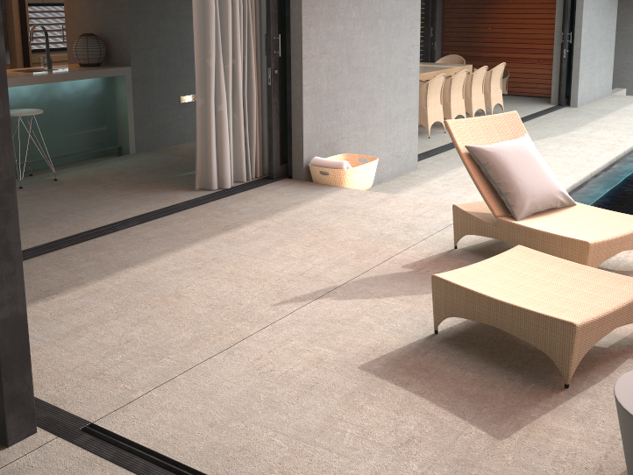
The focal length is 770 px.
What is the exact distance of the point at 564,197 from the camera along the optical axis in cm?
489

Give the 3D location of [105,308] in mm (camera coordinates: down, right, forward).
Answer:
(365, -1106, 4140)

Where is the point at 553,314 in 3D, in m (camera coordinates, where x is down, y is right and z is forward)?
(0.32, 0.99, 3.29)

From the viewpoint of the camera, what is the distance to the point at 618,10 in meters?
16.4

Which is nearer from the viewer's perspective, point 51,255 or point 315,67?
point 51,255

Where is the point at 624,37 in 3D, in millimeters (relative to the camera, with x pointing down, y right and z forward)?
(-4367, 6745, 16525)

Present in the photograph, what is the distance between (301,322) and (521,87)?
1591cm

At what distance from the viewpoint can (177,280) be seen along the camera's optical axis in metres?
4.53

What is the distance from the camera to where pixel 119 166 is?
7.44 meters

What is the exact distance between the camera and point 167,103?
8.29m

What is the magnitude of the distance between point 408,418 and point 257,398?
615 mm

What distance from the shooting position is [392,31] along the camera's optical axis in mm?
7737

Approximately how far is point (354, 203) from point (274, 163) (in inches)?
41.0

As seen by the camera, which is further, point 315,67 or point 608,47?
point 608,47

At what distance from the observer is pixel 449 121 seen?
488cm

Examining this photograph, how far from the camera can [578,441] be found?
9.55 feet

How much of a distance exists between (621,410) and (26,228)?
431cm

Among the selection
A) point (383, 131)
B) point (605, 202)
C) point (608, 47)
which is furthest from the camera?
point (608, 47)

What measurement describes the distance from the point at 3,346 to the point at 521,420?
6.32 feet

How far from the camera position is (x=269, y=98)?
6.65 meters

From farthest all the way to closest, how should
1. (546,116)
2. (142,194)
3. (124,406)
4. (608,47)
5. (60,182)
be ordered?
(608,47) > (546,116) > (60,182) > (142,194) > (124,406)

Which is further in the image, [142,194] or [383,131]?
[383,131]

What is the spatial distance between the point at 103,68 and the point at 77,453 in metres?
5.46
